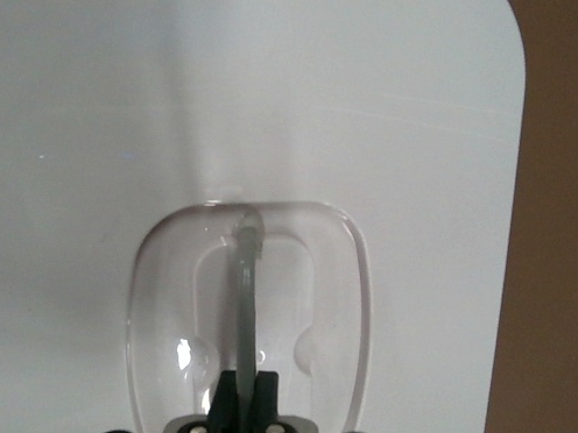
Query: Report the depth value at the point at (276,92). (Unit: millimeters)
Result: From where the picture was taken, the point at (276,92) is about 180 mm away.
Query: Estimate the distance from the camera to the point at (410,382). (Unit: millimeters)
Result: The point at (410,382) sits 216 mm from the camera.
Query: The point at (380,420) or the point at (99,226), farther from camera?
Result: When the point at (380,420) and the point at (99,226) are compared by camera distance, the farther is the point at (380,420).
